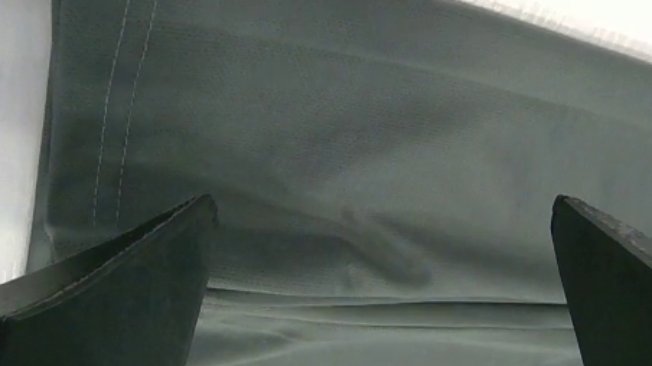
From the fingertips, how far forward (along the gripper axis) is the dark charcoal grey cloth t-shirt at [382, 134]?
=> 4.6 cm
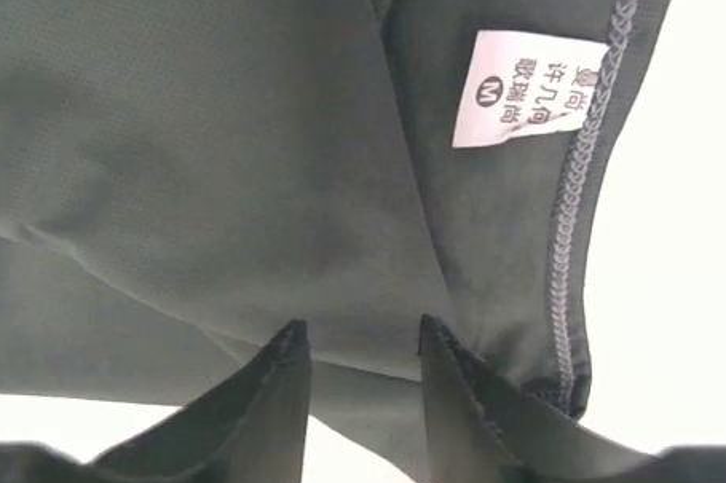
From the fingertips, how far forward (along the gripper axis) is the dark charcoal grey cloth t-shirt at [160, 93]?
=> 2.7 cm
